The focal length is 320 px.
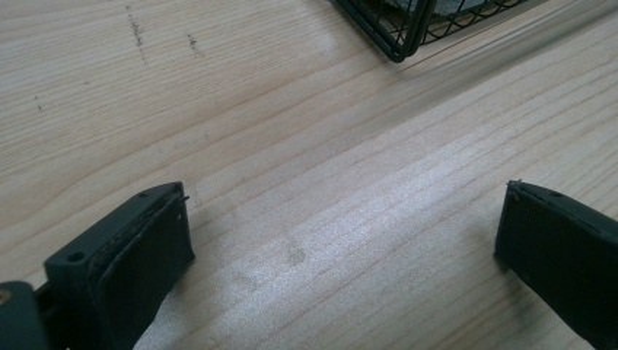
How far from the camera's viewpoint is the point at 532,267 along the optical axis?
0.075 metres

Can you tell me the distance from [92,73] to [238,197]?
8.5 cm

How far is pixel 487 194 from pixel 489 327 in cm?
4.1

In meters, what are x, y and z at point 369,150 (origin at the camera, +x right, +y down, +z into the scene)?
(0.022, -0.008, 0.112)

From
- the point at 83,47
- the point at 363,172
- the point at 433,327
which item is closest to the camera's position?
the point at 433,327

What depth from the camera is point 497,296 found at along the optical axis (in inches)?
3.58

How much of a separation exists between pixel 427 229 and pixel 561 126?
0.228 ft

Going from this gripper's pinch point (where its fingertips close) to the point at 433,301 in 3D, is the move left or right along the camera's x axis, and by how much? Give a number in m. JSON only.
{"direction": "right", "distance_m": 0.026}

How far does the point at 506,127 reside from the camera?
117mm

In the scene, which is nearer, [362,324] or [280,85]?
[362,324]

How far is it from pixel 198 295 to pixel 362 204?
2.22 inches

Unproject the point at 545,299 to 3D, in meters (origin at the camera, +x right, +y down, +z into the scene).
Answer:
(0.055, 0.029, 0.072)

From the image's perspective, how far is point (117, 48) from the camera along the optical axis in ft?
0.441

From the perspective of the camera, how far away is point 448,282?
0.093 meters

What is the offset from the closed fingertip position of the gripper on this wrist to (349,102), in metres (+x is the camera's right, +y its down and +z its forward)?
(0.005, -0.034, 0.009)

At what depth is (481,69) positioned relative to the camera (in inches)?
5.12

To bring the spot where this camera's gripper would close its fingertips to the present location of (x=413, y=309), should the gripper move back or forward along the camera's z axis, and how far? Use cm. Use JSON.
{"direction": "back", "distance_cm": 2.3}

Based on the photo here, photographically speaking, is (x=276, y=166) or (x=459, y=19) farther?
(x=459, y=19)

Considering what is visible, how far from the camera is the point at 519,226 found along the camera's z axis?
0.077 meters

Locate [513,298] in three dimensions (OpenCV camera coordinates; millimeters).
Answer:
(60, 36, 91)

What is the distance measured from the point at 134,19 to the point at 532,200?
0.168 meters

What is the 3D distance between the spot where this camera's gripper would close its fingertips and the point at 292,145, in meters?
0.024

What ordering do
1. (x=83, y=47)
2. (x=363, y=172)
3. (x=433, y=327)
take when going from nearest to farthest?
(x=433, y=327) → (x=363, y=172) → (x=83, y=47)

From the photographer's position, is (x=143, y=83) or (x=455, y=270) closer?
(x=455, y=270)

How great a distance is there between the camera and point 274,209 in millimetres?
102

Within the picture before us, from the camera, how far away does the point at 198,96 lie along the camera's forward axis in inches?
4.82

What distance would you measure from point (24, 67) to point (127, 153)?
68 mm
